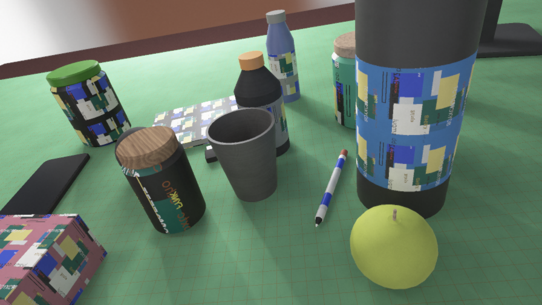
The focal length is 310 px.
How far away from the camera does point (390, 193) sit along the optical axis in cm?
28.6

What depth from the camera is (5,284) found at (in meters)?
0.239

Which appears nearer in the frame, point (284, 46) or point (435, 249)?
point (435, 249)

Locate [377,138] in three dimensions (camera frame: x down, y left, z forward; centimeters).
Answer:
(-1.2, -9.0, 26.2)

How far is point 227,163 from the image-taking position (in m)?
0.320

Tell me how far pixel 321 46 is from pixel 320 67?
0.141 m

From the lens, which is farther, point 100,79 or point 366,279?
point 100,79

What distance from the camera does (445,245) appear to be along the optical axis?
0.273 meters

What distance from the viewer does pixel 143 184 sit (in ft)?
0.954

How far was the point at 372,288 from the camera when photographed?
0.252 m

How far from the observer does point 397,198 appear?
0.937ft

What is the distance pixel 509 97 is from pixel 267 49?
0.365 metres

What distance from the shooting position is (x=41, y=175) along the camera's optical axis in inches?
18.48

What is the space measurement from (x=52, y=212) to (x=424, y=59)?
0.456 metres

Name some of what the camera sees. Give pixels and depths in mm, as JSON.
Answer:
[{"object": "cup", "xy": [248, 155], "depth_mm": 310}, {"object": "pen", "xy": [330, 187], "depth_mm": 343}, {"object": "plug", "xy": [210, 155], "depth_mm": 436}, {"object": "phone", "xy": [46, 186], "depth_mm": 442}]

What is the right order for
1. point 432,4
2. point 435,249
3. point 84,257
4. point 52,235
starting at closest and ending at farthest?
point 432,4, point 435,249, point 52,235, point 84,257

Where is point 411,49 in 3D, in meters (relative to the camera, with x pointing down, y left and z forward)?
(-0.069, -0.094, 0.207)

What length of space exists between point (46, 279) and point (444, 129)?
348mm
